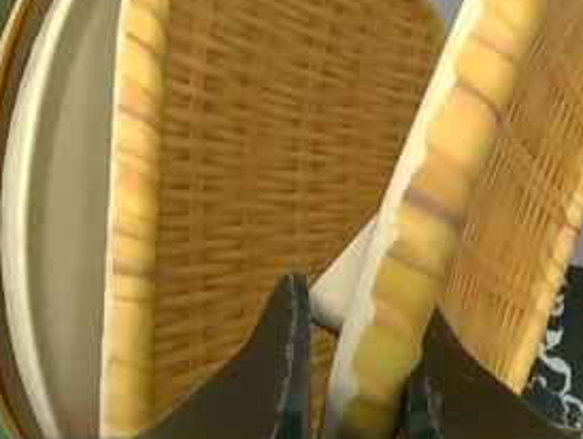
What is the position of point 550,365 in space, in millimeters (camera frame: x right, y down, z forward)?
(216, 122, 676)

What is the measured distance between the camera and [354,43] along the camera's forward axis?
28.8 cm

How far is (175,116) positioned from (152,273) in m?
0.04

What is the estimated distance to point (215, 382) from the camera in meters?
0.10

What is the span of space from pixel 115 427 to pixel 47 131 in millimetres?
66

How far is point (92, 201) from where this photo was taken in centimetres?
19.2

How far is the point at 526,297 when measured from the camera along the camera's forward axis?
251 millimetres

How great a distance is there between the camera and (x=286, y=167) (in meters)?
0.27

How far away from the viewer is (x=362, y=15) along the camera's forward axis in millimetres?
288

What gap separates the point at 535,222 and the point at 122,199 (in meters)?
0.12

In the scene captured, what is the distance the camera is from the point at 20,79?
0.21 meters

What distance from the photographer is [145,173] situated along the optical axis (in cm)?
18.6

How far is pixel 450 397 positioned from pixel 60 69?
13.2cm

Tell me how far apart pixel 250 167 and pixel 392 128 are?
9.1 centimetres

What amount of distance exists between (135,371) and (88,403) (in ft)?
0.06

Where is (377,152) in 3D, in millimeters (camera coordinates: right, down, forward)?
(33, -26, 313)

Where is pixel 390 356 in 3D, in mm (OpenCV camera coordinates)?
(11, 16, 94)

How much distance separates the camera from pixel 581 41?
0.21 meters
